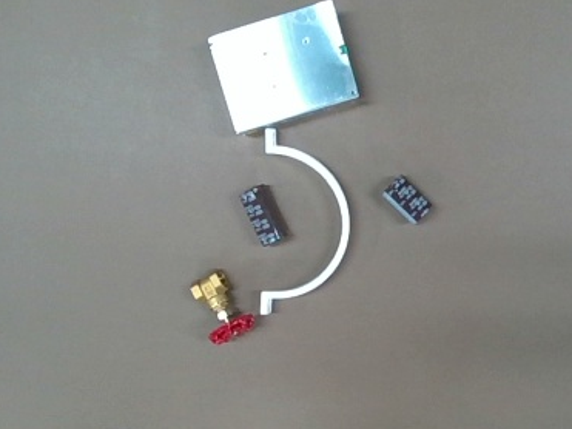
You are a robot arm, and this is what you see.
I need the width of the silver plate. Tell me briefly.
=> The silver plate is approximately 0.129 metres in width.
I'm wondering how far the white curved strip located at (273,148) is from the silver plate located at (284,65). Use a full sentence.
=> The distance separating the silver plate located at (284,65) and the white curved strip located at (273,148) is roughly 0.085 metres.
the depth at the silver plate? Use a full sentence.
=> The picture puts the silver plate at a depth of 0.594 metres.
